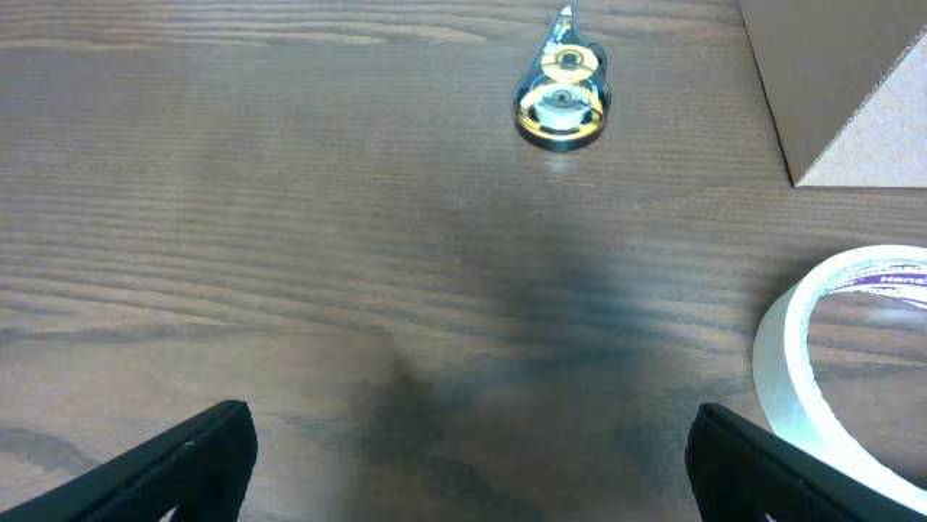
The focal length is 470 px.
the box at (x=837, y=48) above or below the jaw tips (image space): above
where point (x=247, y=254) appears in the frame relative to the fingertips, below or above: above
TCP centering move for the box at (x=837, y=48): 0.137 meters to the right; 0.067 meters up
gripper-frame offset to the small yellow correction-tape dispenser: 0.046 meters to the right; 0.047 meters up; 0.170 meters forward
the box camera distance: 0.172 meters
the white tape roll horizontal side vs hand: right
